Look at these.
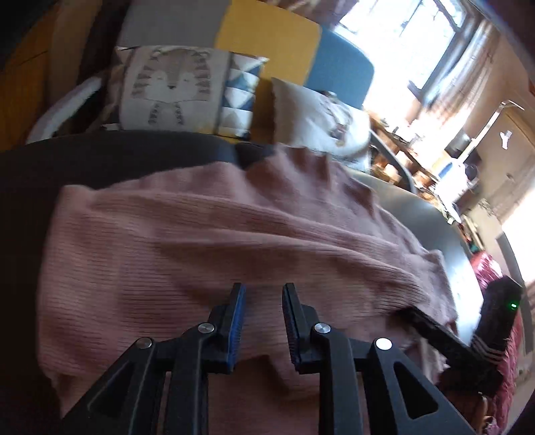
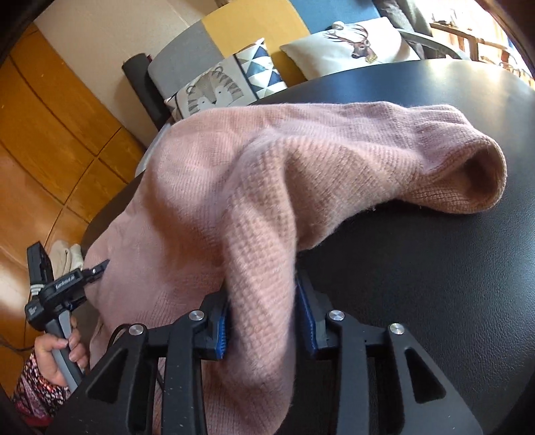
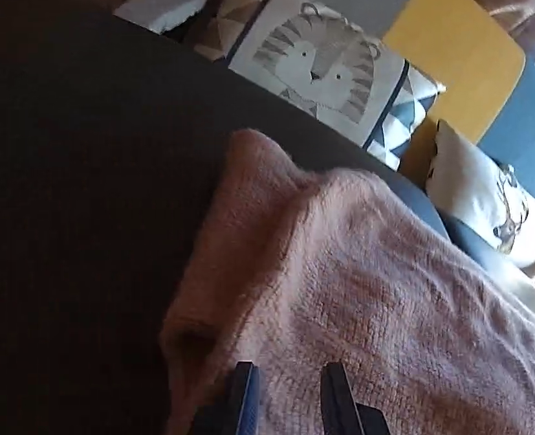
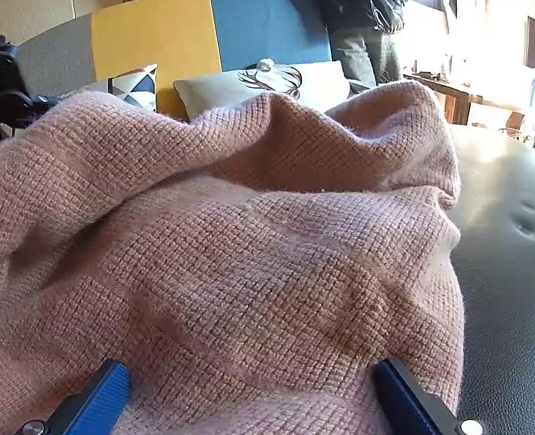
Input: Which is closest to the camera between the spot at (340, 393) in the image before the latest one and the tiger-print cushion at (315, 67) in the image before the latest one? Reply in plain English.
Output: Comparing the spot at (340, 393) in the image before the latest one and the tiger-print cushion at (315, 67) in the image before the latest one, the smaller distance from the camera belongs to the spot at (340, 393) in the image before the latest one.
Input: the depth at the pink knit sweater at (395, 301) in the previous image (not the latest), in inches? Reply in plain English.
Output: From the lens, the pink knit sweater at (395, 301) in the previous image (not the latest) is about 7.3 inches away.
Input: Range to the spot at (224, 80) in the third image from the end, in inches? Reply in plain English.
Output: The camera sees the spot at (224, 80) in the third image from the end at a depth of 25.2 inches.
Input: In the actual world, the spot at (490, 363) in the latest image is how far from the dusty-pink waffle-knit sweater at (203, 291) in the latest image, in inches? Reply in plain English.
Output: Straight-line distance, the spot at (490, 363) in the latest image to the dusty-pink waffle-knit sweater at (203, 291) in the latest image: 7.1 inches.
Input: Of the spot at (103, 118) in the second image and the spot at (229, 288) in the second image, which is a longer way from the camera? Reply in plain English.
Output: Looking at the spot at (103, 118) in the second image and the spot at (229, 288) in the second image, the one further back is the spot at (103, 118) in the second image.
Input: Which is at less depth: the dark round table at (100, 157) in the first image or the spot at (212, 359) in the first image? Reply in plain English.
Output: The dark round table at (100, 157) in the first image and the spot at (212, 359) in the first image differ in depth, and the closer of them is the spot at (212, 359) in the first image.
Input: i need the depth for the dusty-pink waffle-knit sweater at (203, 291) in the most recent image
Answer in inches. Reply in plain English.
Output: The dusty-pink waffle-knit sweater at (203, 291) in the most recent image has a depth from the camera of 4.3 inches.
